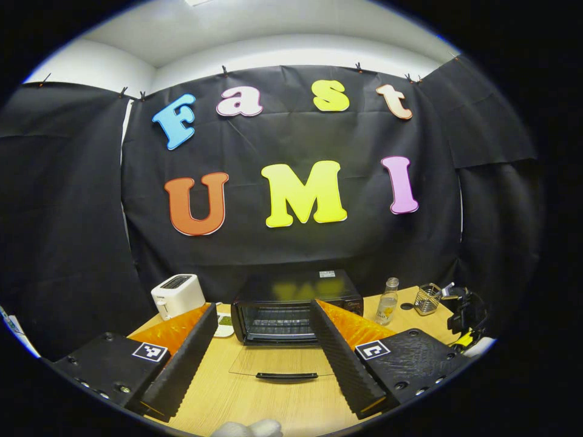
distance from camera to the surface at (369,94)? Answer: 73.2 cm, roughly.
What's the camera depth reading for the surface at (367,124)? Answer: Depth: 74.6 cm.
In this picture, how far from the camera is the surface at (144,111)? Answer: Estimated at 69.2 cm.
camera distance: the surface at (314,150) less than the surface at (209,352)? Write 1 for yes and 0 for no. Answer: 0
